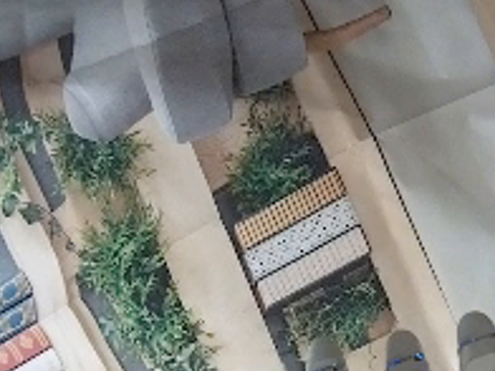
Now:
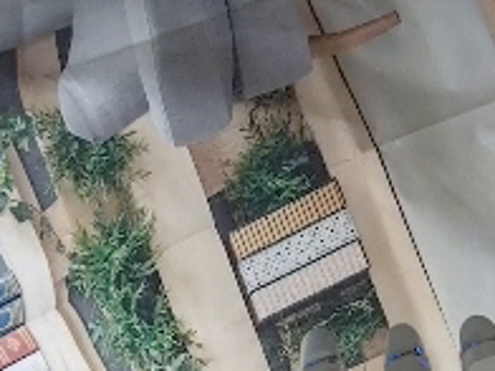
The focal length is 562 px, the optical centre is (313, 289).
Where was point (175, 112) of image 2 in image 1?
[177, 110]
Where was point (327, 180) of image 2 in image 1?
[326, 169]
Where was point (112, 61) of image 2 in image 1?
[114, 64]
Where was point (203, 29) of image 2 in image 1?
[201, 30]
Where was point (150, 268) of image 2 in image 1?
[159, 262]
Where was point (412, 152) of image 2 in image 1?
[408, 139]
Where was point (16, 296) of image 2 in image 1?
[27, 295]
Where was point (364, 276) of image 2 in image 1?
[366, 260]
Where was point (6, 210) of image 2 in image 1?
[16, 212]
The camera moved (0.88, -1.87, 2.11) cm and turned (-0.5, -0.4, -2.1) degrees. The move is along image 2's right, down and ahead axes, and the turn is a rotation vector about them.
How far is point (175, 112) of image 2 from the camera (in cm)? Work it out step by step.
In image 1: (177, 110)
Lens distortion: small, but non-square pixels can throw off triangulation
Estimated depth ≈ 61.7 cm
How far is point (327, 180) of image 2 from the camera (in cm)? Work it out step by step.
In image 1: (326, 169)
Lens distortion: small, but non-square pixels can throw off triangulation
Estimated depth ≈ 58.2 cm
